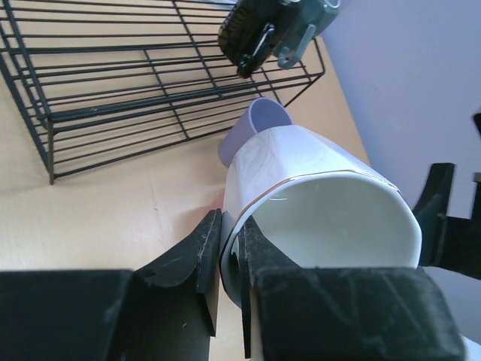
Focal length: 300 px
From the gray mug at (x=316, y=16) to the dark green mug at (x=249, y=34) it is 10.8 cm.
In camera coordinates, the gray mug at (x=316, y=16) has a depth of 41.4 cm.
